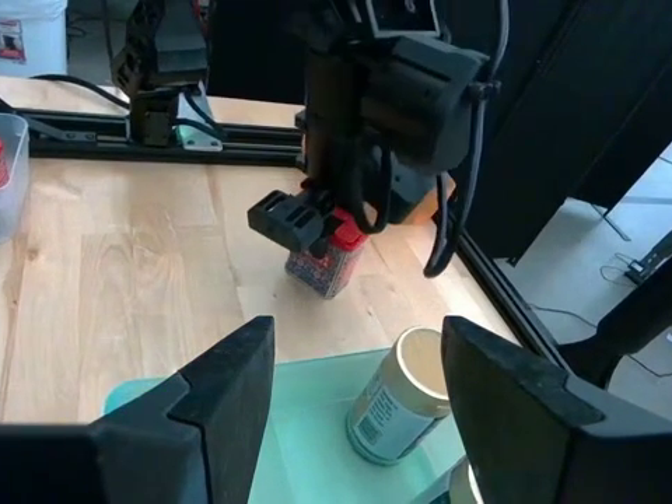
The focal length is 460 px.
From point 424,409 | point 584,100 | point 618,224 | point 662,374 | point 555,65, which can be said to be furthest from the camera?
point 618,224

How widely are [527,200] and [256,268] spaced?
1.539 metres

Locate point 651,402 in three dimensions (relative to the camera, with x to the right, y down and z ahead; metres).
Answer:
(1.175, 0.562, 1.731)

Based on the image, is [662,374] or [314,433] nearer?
[314,433]

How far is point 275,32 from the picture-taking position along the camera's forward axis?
50.71 inches

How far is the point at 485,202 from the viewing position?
170.8cm

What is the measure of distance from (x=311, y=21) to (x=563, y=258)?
2310mm

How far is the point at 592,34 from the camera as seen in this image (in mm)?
1304

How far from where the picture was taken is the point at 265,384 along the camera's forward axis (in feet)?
0.305

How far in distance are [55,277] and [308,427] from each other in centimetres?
26.1

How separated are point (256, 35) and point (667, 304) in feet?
4.682

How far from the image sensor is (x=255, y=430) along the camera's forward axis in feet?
0.283

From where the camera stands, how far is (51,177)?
48.4 cm

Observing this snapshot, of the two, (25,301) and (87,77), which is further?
(87,77)

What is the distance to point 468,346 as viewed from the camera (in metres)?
0.090

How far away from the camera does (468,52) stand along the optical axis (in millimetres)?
274

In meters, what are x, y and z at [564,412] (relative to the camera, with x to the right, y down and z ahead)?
(0.031, 0.022, 0.064)
